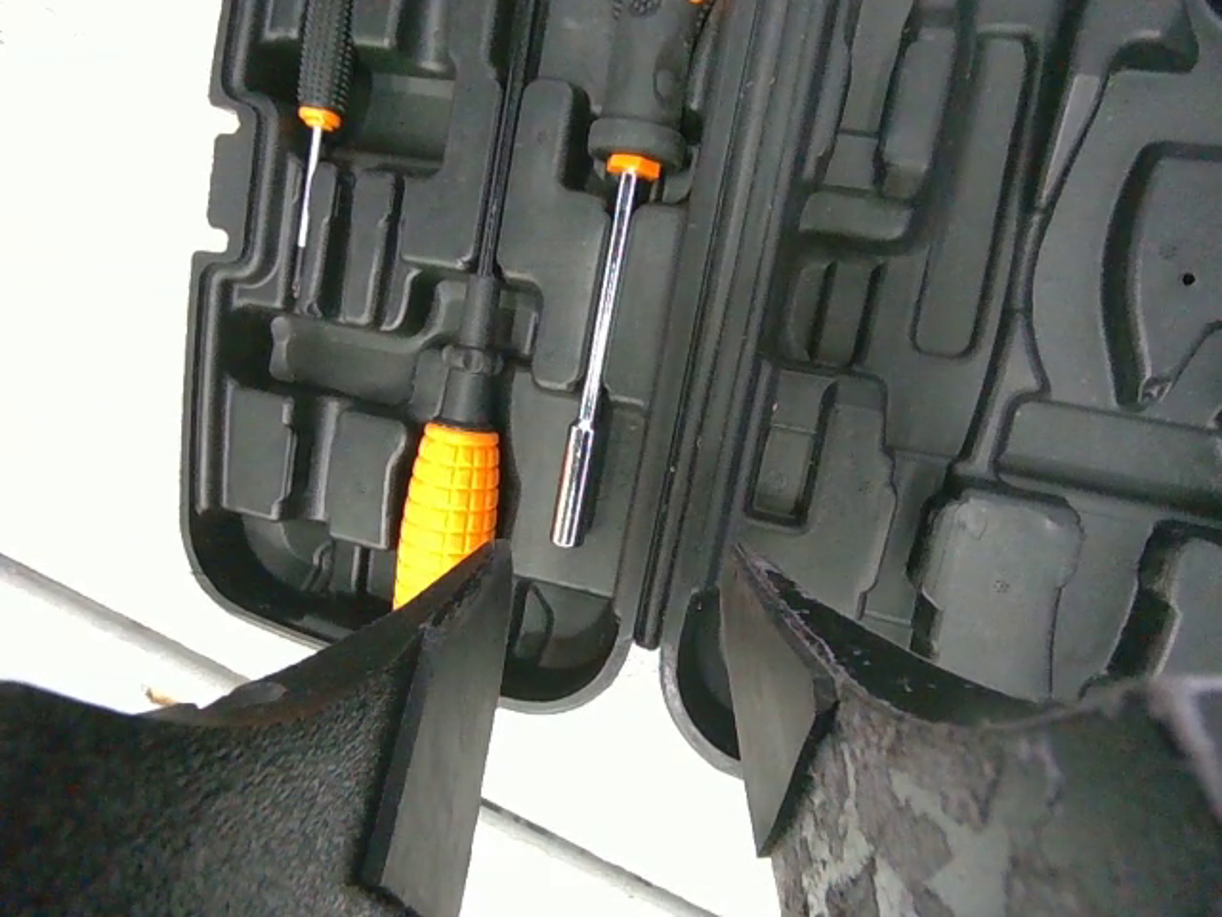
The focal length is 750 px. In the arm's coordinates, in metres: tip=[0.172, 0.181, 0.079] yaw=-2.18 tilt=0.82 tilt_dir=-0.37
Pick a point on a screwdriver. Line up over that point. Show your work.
Screwdriver: pixel (634, 138)
Where the gripper would land: (657, 527)
Error right in the image ≈ -0.006 m
Error up in the image ≈ 0.096 m
Image right, in the arm's axes = (cos(yaw), sin(yaw)) = (cos(-2.18), sin(-2.18)) = (-0.572, -0.820)
Image up, in the arm's axes = (-sin(yaw), cos(yaw)) = (0.820, -0.572)
Move = error right × image right + error up × image up = -0.006 × (-0.572, -0.820) + 0.096 × (0.820, -0.572) = (0.082, -0.050) m
Target = tip + move = (0.172, 0.181) + (0.082, -0.050) = (0.254, 0.131) m
Length of the move = √(0.082² + (-0.050)²) = 0.096 m
Lined up already (within 0.02 m)? 0.096 ≥ 0.02, so no
